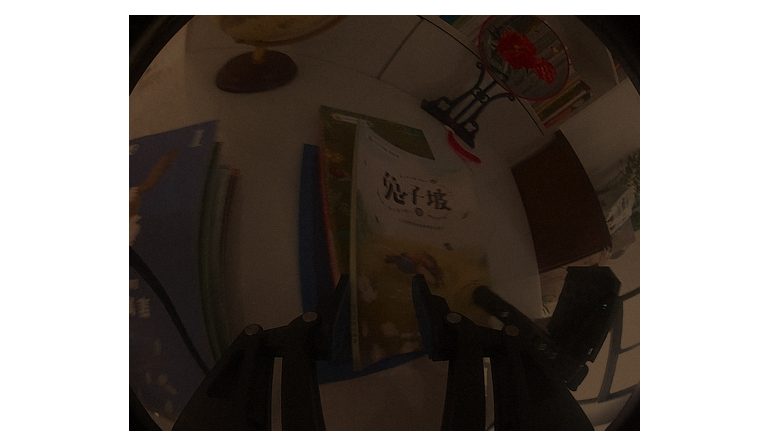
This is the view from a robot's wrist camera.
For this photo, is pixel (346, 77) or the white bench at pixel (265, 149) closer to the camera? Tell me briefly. The white bench at pixel (265, 149).
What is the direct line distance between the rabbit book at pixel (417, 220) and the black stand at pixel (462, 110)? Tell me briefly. Approximately 33.2 cm.
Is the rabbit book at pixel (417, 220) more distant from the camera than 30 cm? no
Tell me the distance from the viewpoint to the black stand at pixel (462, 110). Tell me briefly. Its depth is about 35.9 cm.
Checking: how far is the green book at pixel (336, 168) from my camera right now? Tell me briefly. 18.0 cm.
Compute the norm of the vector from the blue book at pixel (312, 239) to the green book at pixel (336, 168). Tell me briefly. About 7.1 cm.
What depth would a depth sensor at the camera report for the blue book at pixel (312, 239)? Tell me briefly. The camera is 15.6 cm from the blue book at pixel (312, 239).
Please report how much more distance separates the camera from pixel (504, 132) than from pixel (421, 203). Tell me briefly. Around 24.4 cm, I think.
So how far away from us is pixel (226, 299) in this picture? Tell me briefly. Its depth is about 10.4 cm.
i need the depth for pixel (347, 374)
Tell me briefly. I'd say 12.5 cm.
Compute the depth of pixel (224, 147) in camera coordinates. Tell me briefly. The depth is 14.1 cm.
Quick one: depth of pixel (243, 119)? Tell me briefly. I'd say 16.1 cm.
